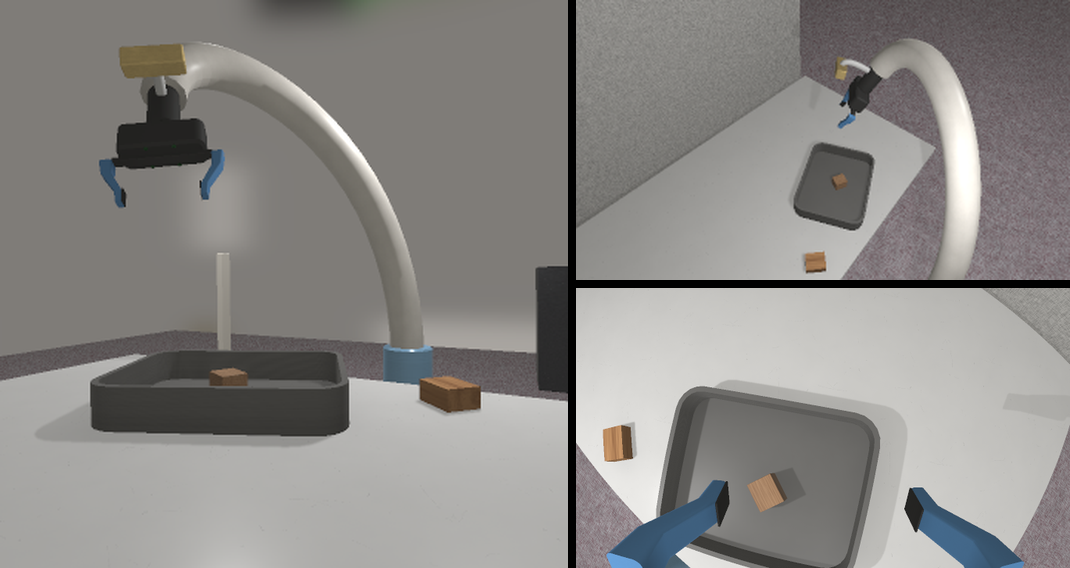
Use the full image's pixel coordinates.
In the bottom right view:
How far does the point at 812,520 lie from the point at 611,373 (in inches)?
16.81

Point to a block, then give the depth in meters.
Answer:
(767,492), 0.343 meters

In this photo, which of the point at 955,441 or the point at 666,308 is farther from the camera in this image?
the point at 666,308

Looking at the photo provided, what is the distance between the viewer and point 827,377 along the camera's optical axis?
39.5 cm

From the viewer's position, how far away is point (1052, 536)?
0.927 meters

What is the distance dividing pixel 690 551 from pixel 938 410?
16.40 inches

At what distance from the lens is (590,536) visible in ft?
3.131

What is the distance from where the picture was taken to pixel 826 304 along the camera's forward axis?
41.0cm

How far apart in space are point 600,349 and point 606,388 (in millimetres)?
89

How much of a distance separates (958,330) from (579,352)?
0.710m

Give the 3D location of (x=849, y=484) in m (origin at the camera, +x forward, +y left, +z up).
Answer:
(0.374, -0.035, -0.074)

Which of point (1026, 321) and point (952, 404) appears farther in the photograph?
point (1026, 321)

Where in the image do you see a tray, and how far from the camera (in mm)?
(804, 466), 377 mm

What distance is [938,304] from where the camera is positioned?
1.338 ft

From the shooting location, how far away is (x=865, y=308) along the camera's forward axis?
1.339 feet

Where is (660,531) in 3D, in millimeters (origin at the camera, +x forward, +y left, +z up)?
(90, 60, -39)

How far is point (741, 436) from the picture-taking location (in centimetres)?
38.4

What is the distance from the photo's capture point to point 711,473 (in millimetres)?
378
